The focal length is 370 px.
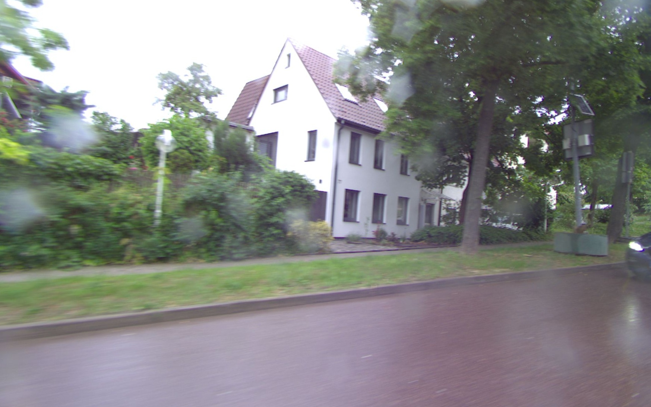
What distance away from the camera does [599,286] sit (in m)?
6.30

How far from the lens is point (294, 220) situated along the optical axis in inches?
494

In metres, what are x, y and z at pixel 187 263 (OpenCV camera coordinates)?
(-3.29, 1.38, 8.90)

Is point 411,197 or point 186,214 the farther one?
point 411,197

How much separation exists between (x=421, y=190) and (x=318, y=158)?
23.9 feet

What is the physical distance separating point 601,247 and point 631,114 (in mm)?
5536

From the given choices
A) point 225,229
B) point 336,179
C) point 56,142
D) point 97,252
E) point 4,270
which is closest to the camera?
point 4,270

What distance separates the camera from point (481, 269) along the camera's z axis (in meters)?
6.87

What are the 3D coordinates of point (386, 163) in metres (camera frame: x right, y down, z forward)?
(3.06, -1.92, 18.31)

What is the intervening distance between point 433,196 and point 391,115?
48.1 ft

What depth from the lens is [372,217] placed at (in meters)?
18.0

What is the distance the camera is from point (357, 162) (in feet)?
55.6

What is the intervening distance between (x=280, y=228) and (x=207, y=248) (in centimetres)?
220

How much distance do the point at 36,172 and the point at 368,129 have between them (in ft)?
40.4

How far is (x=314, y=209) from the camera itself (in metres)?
15.5

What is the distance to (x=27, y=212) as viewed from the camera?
25.3ft

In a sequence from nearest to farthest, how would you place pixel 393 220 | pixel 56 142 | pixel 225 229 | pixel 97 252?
pixel 97 252 → pixel 225 229 → pixel 56 142 → pixel 393 220

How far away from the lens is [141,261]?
8.65 meters

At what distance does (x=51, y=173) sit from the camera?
9722 mm

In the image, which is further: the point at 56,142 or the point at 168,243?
the point at 56,142

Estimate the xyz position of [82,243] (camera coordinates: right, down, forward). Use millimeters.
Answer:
(-5405, 844, 8351)

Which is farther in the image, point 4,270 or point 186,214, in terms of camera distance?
point 186,214

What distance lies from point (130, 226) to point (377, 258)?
5694 mm
